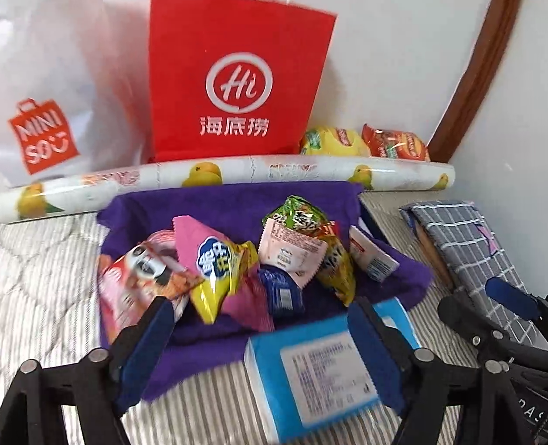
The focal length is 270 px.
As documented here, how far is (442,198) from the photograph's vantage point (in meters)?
0.520

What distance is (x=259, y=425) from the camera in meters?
0.188

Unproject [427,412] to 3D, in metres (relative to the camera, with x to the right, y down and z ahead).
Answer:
(0.041, 0.049, 0.048)

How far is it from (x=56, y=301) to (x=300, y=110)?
15.84 inches

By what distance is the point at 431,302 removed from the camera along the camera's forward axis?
1.051 ft

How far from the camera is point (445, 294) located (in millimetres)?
334

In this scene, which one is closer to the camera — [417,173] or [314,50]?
[314,50]

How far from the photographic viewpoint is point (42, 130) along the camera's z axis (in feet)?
0.735

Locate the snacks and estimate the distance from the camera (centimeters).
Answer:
[235,266], 22.5 centimeters

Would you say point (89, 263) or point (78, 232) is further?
point (78, 232)

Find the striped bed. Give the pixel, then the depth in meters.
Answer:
[48,267], 0.240 meters

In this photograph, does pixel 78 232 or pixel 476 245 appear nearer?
pixel 78 232

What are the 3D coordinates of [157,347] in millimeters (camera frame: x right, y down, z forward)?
(-44, 47, 87)

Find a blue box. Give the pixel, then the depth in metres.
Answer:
(327, 371), 0.182 metres

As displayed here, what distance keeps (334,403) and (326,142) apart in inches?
16.09

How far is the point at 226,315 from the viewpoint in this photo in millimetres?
247

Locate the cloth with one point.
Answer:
(222, 206)

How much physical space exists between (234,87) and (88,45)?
19.1 centimetres

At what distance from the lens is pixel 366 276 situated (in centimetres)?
31.3

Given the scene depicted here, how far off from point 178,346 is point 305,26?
1.219 ft

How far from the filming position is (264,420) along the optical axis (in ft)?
0.579

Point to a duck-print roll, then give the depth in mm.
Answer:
[222, 175], 336 mm
